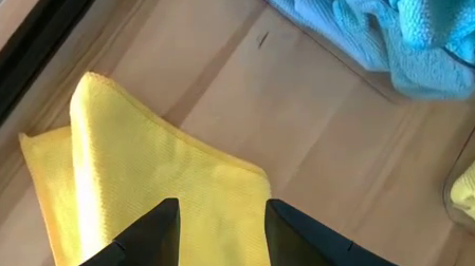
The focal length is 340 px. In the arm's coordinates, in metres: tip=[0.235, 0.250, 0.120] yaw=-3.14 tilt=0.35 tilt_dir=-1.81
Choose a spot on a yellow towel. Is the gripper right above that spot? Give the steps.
Yellow towel: at (112, 164)
Where the gripper would land: (196, 184)
Offset right in the image ≈ -0.053 m
Offset up in the image ≈ 0.014 m
Image right, in the arm's axes = (cos(yaw), sin(yaw)) = (cos(-3.14), sin(-3.14)) = (-1.000, -0.002)
Image up, in the arm's axes = (-sin(yaw), cos(yaw)) = (0.002, -1.000)
Move = offset right × image right + offset up × image up = -0.053 × (-1.000, -0.002) + 0.014 × (0.002, -1.000) = (0.053, -0.014) m
Target = tip + move = (0.235, 0.250) + (0.053, -0.014) = (0.288, 0.236) m
Length of the move = √(0.053² + (-0.014)²) = 0.055 m
Lined up (within 0.02 m)? 0.055 ≥ 0.02, so no
